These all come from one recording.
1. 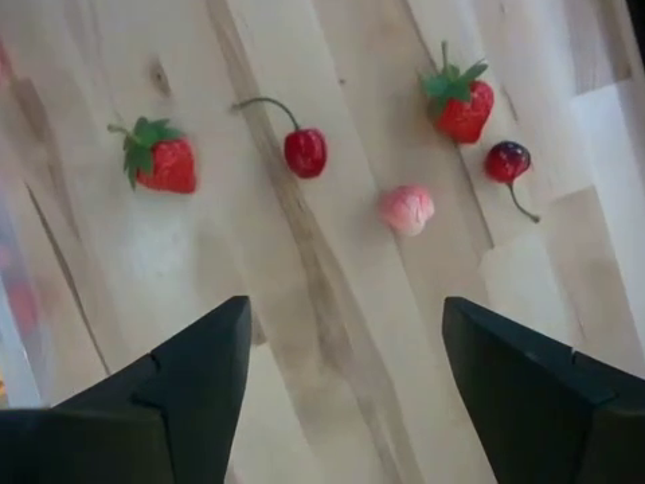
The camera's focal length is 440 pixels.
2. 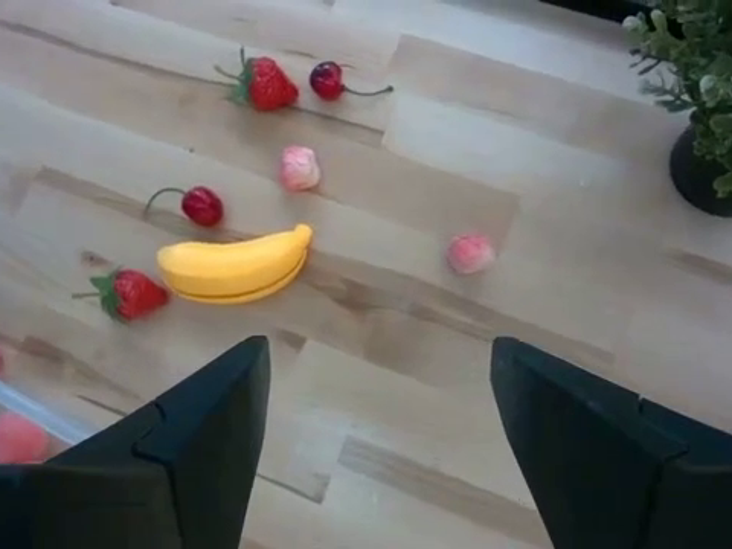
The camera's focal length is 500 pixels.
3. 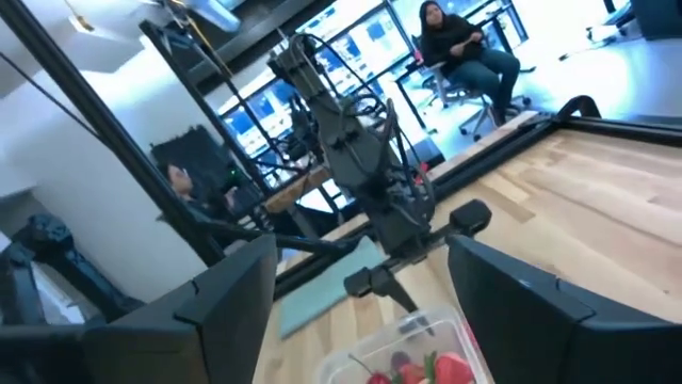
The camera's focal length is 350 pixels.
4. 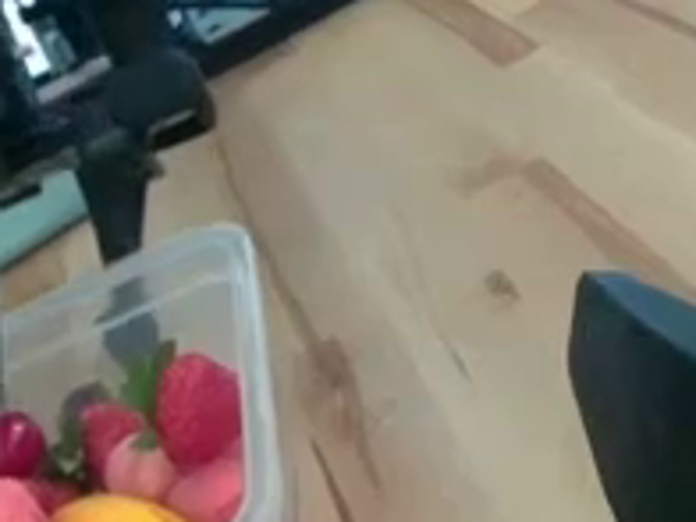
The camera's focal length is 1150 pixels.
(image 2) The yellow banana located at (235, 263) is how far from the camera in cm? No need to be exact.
29
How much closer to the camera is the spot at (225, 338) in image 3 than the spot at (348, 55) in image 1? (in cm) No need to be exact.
18
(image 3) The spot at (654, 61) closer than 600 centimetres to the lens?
Yes.
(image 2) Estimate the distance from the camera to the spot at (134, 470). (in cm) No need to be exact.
5
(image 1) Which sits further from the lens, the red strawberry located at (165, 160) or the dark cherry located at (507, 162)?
dark cherry
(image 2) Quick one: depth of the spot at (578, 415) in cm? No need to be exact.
8
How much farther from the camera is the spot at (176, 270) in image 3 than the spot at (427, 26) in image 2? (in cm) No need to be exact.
314
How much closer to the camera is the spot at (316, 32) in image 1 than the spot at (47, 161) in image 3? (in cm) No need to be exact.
292
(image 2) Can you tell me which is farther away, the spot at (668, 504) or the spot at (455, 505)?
spot at (455, 505)
